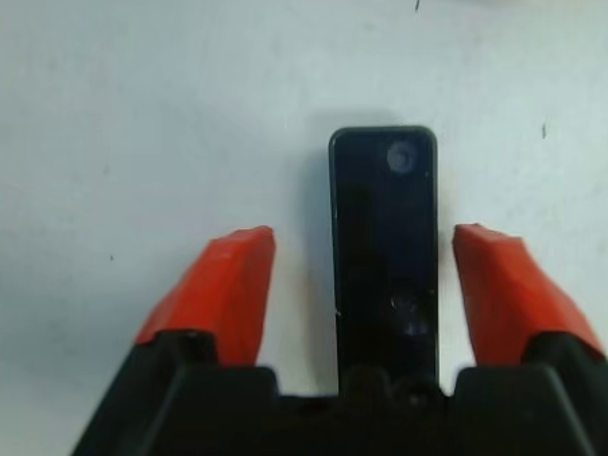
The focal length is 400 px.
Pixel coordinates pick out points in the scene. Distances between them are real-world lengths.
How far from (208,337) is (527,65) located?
10.9cm

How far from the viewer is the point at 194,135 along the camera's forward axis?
4.67 inches

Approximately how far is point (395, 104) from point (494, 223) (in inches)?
1.74

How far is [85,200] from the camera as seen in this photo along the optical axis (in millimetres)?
122

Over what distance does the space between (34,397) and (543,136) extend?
6.57 inches

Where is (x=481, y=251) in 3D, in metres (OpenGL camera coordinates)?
(0.042, -0.005, -0.091)

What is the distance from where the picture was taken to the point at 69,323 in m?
0.123

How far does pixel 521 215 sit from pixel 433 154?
0.036 m

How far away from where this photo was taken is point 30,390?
125 mm

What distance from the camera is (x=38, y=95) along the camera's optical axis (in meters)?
0.122

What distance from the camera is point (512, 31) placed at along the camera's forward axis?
110 mm

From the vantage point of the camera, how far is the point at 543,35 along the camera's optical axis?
109 mm

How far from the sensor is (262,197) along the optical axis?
0.118m

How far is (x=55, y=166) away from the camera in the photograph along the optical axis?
0.401 feet

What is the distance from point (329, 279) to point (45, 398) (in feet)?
0.299

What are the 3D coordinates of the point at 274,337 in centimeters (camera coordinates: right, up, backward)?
(-0.9, -3.3, -11.9)

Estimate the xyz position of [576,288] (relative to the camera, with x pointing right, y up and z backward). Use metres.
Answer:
(0.082, -0.018, -0.110)

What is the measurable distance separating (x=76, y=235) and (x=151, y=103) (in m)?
0.042
